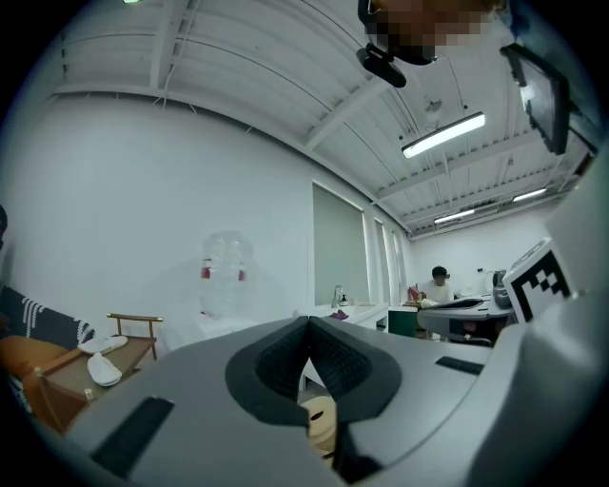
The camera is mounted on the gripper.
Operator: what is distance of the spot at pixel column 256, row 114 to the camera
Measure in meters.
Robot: It's 1.3 meters away.
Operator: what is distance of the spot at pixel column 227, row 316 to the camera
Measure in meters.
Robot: It's 0.7 meters away.
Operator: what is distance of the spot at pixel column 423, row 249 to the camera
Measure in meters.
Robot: It's 4.4 meters away.
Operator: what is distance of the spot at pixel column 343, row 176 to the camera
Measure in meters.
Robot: It's 2.2 meters away.
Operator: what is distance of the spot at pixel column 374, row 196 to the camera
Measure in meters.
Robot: It's 2.8 meters away.
